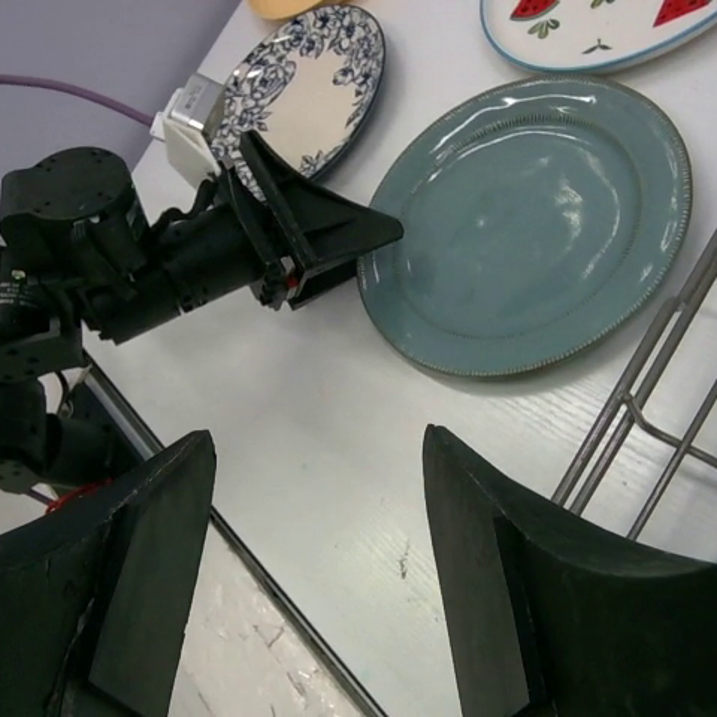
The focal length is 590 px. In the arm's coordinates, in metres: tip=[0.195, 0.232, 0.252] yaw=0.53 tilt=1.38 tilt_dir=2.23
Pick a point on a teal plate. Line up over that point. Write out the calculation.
Teal plate: at (539, 200)
Going straight down, the gripper lands at: (558, 554)
Gap right in the picture ≈ 0.031 m, ignoring height (the point only appears left of the landing spot because of the viewpoint)
Gap up in the picture ≈ 0.223 m
Picture right, in the arm's axes = (cos(yaw), sin(yaw)) = (cos(0.53), sin(0.53)) = (0.863, 0.506)
Picture up, in the arm's axes = (-sin(yaw), cos(yaw)) = (-0.506, 0.863)
Move = gap right × picture right + gap up × picture up = 0.031 × (0.863, 0.506) + 0.223 × (-0.506, 0.863) = (-0.086, 0.208) m
Target = tip + move = (0.195, 0.232) + (-0.086, 0.208) = (0.109, 0.440) m
Distance to move = √((-0.086)² + 0.208²) = 0.225 m
Lined up before moving (within 0.02 m)? 0.225 ≥ 0.02, so no
